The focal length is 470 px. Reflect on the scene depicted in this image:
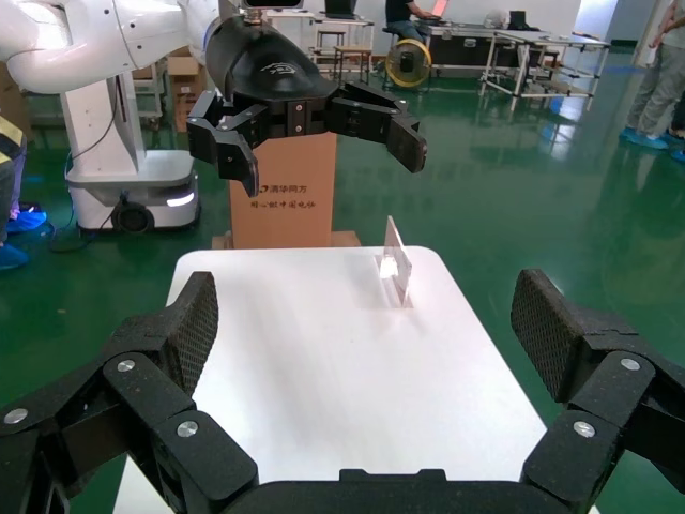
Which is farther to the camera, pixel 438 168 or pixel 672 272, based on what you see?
pixel 438 168

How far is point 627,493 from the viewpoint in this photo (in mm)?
1300

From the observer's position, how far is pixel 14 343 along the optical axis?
1761mm

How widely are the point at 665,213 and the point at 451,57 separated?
10.438 ft

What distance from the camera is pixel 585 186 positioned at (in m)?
2.94

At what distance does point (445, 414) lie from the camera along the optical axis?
656 millimetres

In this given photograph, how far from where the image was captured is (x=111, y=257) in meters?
2.25

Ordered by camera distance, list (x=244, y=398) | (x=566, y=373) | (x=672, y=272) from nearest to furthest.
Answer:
(x=566, y=373) → (x=244, y=398) → (x=672, y=272)

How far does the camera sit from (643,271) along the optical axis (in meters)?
2.18

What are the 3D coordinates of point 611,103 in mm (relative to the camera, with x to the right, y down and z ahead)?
(2560, -1462, 4448)

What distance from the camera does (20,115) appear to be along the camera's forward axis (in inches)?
133.24

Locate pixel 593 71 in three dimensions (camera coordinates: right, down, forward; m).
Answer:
(2.738, -2.028, 5.103)

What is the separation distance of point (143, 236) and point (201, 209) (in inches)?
14.89

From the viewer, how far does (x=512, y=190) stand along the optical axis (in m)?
2.89

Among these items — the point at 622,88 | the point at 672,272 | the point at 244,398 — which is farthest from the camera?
the point at 622,88

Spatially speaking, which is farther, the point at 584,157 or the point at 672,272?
the point at 584,157

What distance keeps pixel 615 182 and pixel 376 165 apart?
60.81 inches

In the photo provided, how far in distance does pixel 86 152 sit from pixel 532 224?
233.1 cm

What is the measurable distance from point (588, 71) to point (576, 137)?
1.96 m

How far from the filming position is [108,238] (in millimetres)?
2404

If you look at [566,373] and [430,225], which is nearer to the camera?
[566,373]

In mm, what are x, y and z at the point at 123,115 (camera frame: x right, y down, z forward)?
(-1059, -686, 2242)

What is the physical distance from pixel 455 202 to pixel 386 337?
2.11 metres
